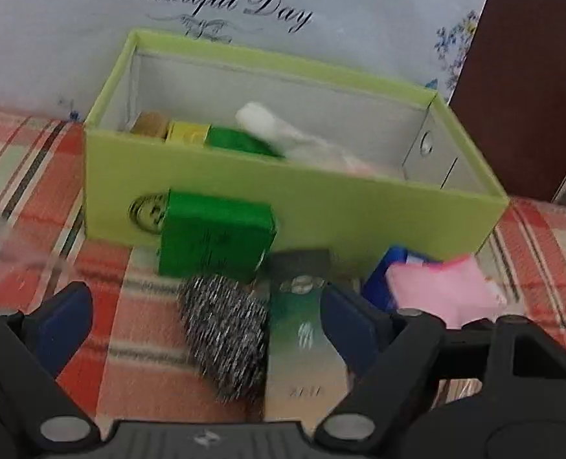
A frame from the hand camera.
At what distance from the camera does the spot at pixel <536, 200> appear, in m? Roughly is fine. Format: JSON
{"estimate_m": 0.53}

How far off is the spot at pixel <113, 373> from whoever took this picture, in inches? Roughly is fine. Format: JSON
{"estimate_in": 9}

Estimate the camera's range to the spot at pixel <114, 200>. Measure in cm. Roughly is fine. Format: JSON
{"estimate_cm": 28}

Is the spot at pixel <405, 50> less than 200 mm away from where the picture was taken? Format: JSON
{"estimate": false}

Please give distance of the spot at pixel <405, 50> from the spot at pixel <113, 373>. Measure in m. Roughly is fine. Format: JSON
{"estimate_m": 0.34}

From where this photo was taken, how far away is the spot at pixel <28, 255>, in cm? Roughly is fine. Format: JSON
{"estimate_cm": 27}

